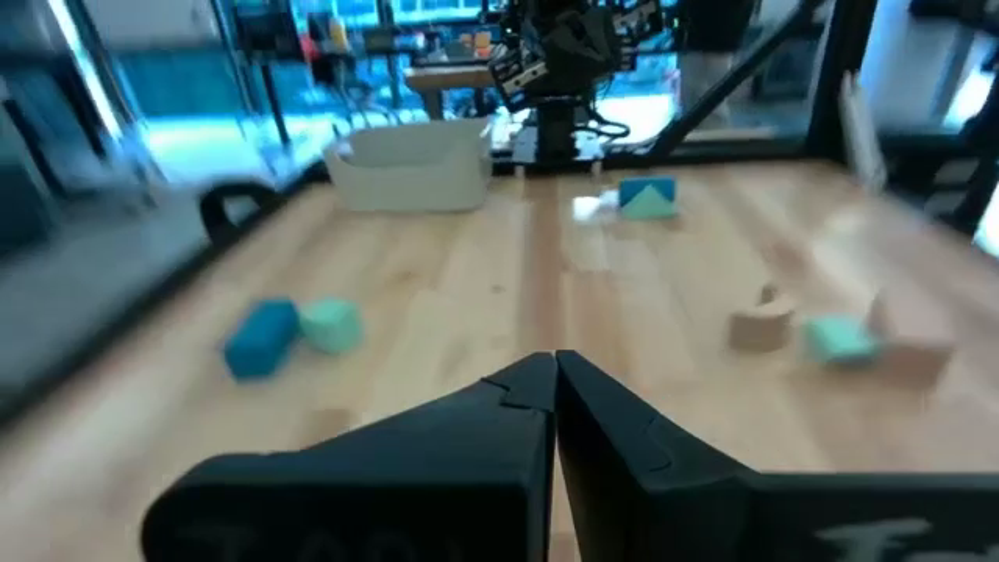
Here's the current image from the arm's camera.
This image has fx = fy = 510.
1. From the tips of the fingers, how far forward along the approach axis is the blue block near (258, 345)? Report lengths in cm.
Still 21.4cm.
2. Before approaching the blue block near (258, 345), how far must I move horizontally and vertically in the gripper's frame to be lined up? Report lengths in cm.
It's 18.0cm left and 10.1cm down.
